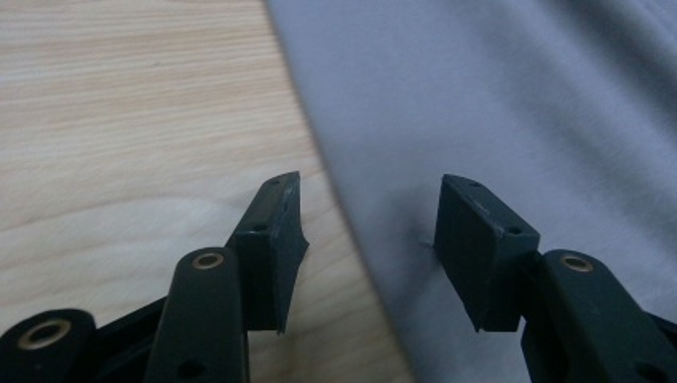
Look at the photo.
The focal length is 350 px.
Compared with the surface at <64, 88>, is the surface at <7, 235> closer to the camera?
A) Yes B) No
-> A)
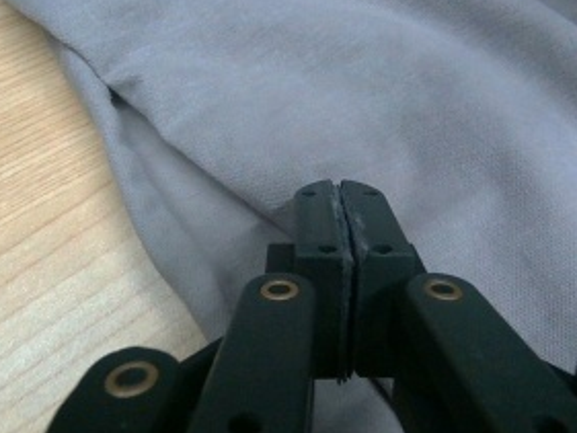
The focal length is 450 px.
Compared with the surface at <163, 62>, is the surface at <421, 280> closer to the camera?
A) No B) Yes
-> B)
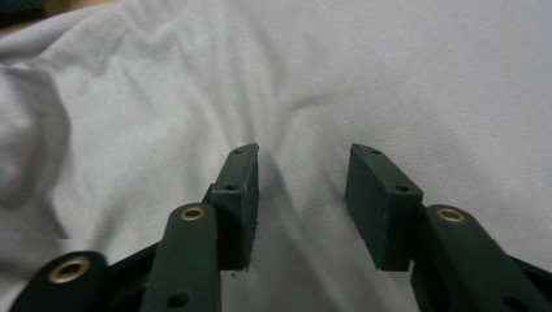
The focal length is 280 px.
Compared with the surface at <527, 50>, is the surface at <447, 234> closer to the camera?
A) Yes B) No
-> A)
